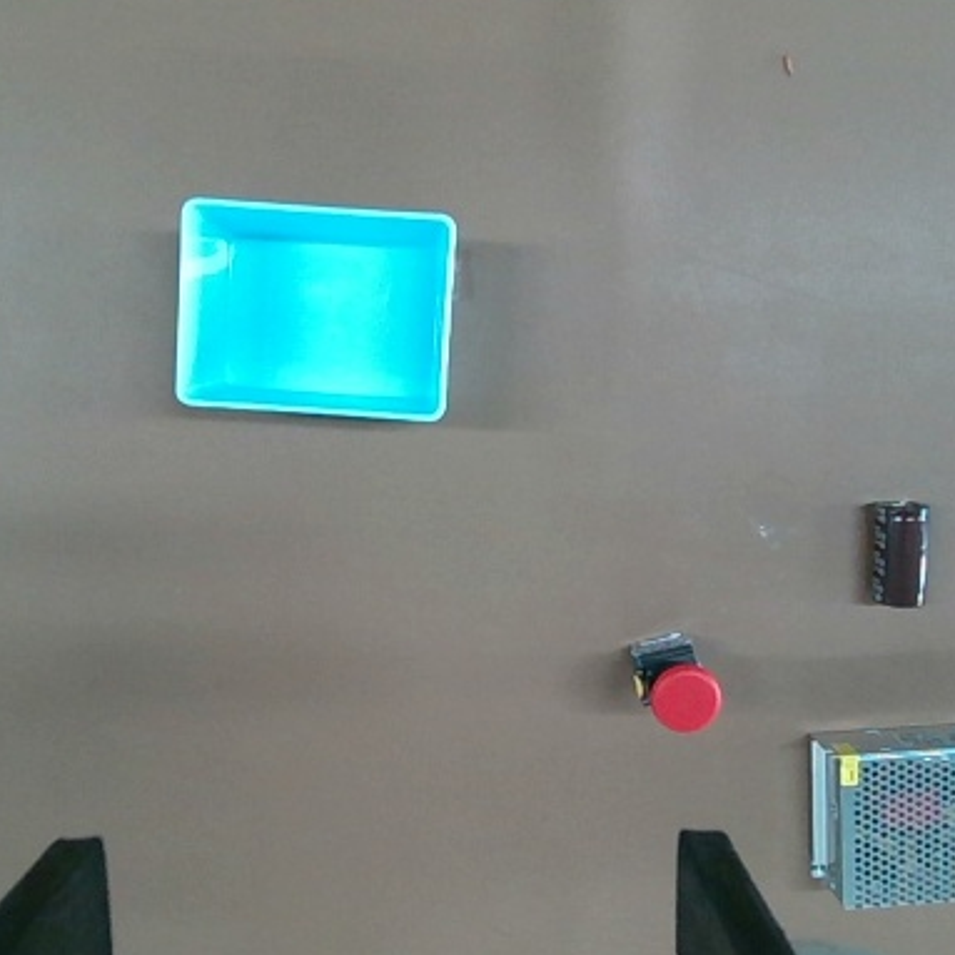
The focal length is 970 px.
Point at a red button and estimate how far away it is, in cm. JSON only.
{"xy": [686, 694], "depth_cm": 52.7}
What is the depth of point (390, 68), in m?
0.560
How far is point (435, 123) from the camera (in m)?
0.564
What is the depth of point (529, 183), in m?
0.568
